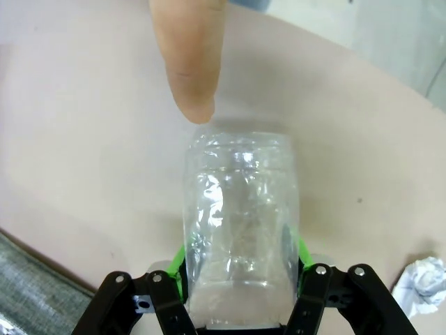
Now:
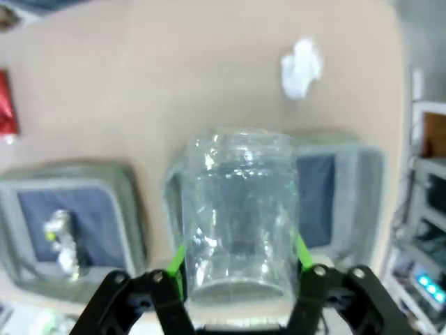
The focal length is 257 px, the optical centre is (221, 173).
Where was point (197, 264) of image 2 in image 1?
moved
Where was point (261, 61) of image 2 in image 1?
[387, 254]
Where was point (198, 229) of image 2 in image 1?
moved
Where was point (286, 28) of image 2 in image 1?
[438, 214]
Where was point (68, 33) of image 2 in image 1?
[86, 38]
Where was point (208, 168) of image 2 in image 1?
moved
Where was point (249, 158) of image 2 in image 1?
moved
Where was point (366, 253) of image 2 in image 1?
out of view
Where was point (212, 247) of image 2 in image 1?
moved
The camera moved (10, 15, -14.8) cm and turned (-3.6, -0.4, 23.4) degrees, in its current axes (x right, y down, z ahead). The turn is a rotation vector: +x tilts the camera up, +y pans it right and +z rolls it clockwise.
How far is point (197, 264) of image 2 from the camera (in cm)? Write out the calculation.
Same point in image 1: it moved, so can't triangulate
Estimated depth ≈ 11.5 cm
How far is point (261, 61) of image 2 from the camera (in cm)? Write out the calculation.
Same point in image 1: (387, 254)
Lens distortion: too large to triangulate
Estimated depth ≈ 32.7 cm
